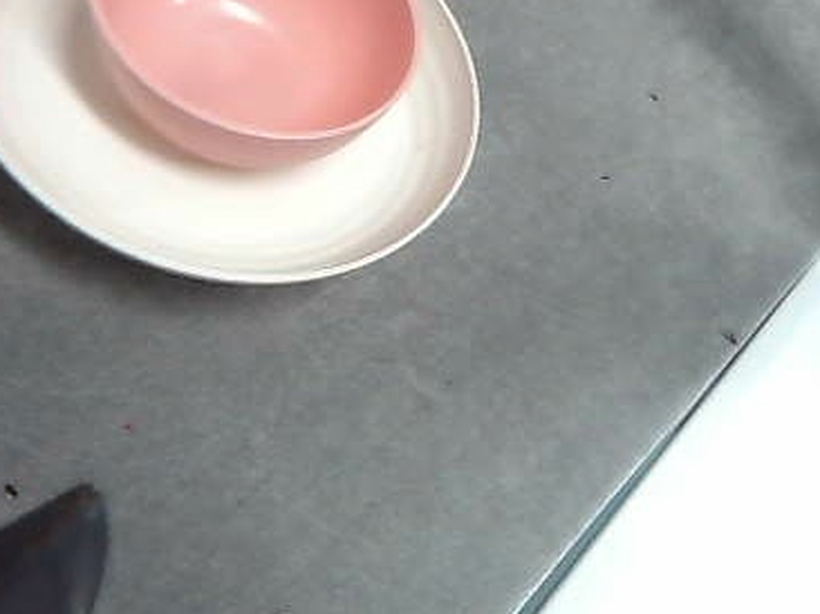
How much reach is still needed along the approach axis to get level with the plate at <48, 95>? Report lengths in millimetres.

312

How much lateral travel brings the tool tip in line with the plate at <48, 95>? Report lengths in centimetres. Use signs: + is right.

-18.2

